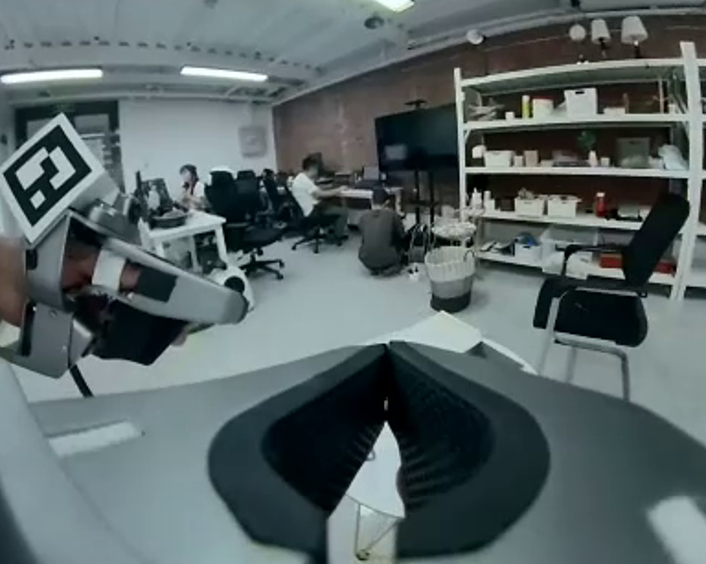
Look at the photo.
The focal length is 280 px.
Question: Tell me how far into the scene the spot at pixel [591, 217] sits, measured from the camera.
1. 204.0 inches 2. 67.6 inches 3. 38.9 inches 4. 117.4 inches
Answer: 2. 67.6 inches

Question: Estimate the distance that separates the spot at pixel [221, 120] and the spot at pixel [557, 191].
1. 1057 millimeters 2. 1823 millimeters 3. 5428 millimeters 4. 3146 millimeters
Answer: 3. 5428 millimeters

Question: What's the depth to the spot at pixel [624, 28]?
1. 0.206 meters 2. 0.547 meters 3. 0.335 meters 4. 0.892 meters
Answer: 4. 0.892 meters

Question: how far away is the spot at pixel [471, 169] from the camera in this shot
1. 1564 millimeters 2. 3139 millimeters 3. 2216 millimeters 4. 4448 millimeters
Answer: 3. 2216 millimeters

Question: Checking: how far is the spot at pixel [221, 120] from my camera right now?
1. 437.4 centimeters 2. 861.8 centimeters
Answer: 1. 437.4 centimeters

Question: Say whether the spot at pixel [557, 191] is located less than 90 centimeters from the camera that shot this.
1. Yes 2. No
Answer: 2. No

